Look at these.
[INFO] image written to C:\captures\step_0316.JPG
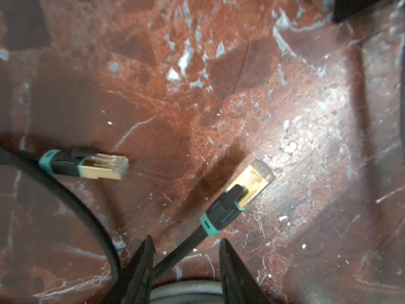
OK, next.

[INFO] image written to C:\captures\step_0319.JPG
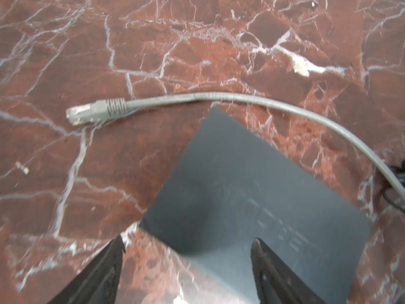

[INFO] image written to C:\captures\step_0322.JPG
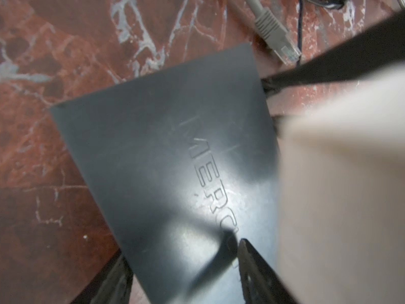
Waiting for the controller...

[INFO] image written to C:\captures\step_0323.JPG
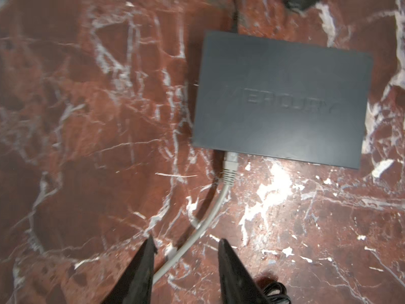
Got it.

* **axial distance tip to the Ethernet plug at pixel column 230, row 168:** 79 mm
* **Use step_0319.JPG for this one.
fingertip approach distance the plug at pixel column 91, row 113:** 72 mm
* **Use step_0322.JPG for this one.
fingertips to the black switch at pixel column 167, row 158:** 51 mm
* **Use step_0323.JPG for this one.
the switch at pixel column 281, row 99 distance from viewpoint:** 159 mm
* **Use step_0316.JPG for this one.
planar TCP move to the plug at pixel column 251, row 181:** 32 mm to the right / 39 mm up
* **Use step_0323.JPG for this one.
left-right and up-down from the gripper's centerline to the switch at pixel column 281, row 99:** 91 mm to the right / 57 mm up
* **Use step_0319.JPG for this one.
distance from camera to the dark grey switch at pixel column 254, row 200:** 130 mm
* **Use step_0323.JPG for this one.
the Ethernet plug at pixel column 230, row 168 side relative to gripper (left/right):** right
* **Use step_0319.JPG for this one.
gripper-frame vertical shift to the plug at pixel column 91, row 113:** 53 mm up
